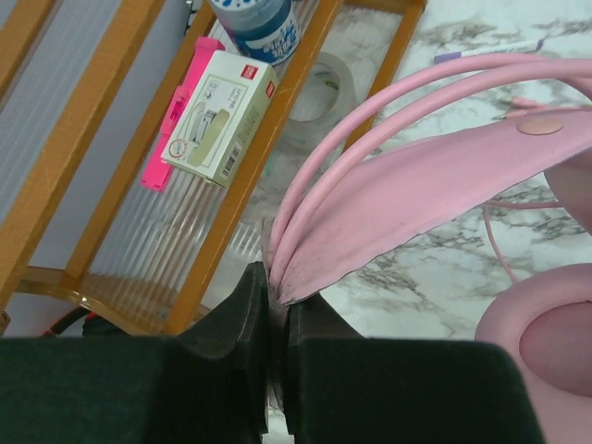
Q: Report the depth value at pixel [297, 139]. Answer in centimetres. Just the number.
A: 45.2
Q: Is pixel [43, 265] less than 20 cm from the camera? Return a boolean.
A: false
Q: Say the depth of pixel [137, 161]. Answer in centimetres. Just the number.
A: 35.9
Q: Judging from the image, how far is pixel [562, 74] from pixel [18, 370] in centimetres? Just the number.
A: 13.9
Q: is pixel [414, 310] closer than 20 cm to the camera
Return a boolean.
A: false
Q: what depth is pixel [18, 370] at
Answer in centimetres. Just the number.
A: 3.2
